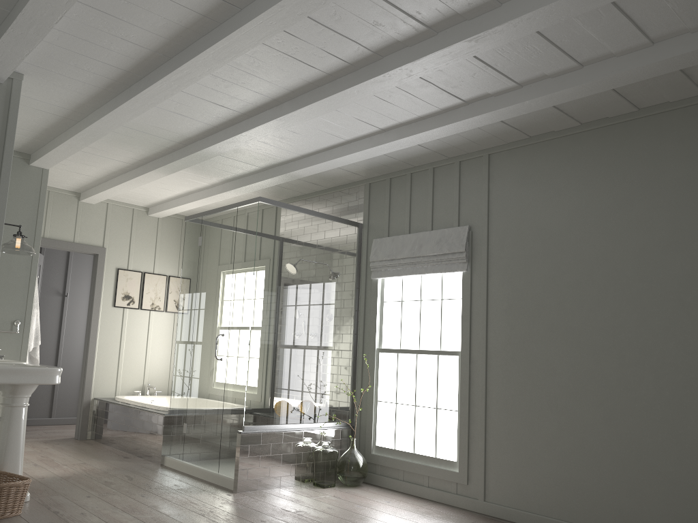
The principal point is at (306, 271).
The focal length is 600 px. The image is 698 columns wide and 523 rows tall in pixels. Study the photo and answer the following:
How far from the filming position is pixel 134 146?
5.21 metres

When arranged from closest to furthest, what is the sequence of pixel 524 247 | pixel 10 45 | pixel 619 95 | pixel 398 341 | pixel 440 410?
pixel 10 45, pixel 619 95, pixel 524 247, pixel 440 410, pixel 398 341

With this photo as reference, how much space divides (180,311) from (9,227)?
170 cm

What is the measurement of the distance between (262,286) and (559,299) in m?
2.27

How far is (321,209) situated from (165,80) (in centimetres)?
281

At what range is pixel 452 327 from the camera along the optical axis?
16.0 feet

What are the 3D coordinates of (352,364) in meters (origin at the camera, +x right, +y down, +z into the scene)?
(0.42, 0.87, 5.57)

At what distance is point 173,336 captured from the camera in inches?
298

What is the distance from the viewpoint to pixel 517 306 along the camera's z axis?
442 cm

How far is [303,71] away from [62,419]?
615 centimetres

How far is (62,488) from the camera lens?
446 cm

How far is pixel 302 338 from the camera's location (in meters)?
5.21

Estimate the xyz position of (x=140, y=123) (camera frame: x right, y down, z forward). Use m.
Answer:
(-1.29, -1.14, 4.67)

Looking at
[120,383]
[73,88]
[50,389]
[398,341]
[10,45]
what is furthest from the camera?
[50,389]

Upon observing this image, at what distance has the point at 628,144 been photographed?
3970 millimetres

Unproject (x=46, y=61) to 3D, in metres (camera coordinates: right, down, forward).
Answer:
(-1.60, -1.29, 3.71)

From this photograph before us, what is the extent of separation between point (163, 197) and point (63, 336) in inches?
100

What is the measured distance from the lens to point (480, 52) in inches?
123

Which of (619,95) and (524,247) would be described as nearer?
(619,95)

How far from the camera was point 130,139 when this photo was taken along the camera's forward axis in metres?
5.03

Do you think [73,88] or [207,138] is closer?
[73,88]

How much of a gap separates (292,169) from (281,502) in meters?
2.77
